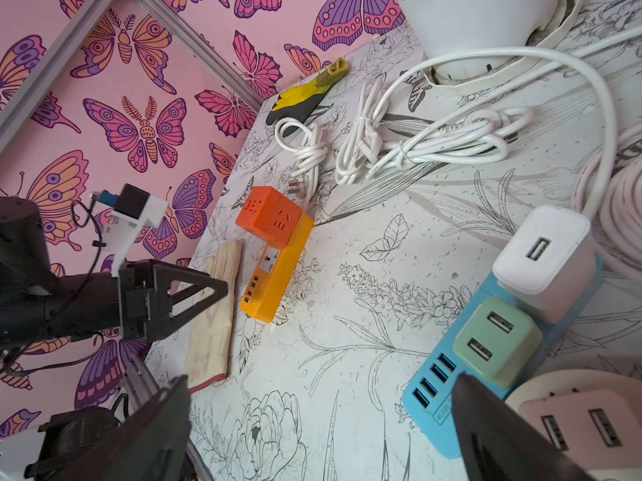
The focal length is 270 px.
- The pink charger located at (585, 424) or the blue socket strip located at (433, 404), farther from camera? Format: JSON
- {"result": "blue socket strip"}
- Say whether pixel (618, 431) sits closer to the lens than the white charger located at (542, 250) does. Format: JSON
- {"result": true}
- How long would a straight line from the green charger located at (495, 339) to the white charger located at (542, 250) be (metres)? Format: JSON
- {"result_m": 0.050}
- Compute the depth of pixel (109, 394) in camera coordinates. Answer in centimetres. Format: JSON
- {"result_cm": 65.2}
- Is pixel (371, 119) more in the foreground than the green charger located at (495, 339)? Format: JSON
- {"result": false}
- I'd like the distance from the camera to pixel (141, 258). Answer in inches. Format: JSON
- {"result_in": 26.7}
